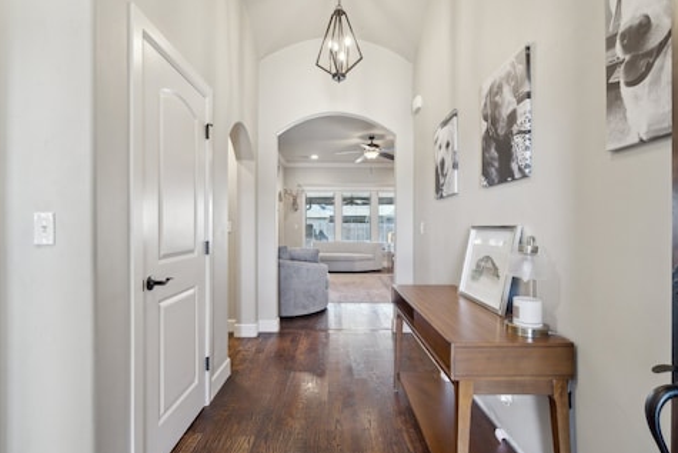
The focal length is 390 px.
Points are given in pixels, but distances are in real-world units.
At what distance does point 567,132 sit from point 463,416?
1.12 m

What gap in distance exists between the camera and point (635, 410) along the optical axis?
1147 mm

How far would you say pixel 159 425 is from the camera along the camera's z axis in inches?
76.1

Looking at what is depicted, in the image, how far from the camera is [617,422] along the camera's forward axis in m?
1.22

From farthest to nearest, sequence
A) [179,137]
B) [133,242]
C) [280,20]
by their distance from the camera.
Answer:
1. [280,20]
2. [179,137]
3. [133,242]

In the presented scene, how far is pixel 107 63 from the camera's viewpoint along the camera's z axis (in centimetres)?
155

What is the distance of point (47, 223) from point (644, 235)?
6.47 feet

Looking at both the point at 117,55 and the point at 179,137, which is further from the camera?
the point at 179,137

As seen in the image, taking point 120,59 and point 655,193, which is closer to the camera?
point 655,193

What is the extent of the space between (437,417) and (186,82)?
2379 mm

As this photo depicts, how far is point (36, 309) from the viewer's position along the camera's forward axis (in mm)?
1449

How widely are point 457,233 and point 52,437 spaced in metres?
2.44

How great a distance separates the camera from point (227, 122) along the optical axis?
3103 millimetres

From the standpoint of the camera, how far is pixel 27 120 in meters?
1.46

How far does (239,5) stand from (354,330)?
347 cm

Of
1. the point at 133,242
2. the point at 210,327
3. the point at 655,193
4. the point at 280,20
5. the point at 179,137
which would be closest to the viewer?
the point at 655,193

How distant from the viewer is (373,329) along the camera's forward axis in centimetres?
452

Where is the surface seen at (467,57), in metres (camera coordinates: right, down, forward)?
(0.85, -1.11, 2.58)

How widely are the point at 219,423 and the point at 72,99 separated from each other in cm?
192

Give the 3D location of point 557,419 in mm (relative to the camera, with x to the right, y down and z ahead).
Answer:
(782, 690, 1390)

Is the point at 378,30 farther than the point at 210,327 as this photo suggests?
Yes

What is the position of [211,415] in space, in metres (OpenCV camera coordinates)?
(-0.80, 1.20, 2.48)

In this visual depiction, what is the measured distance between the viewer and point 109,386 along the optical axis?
154 cm
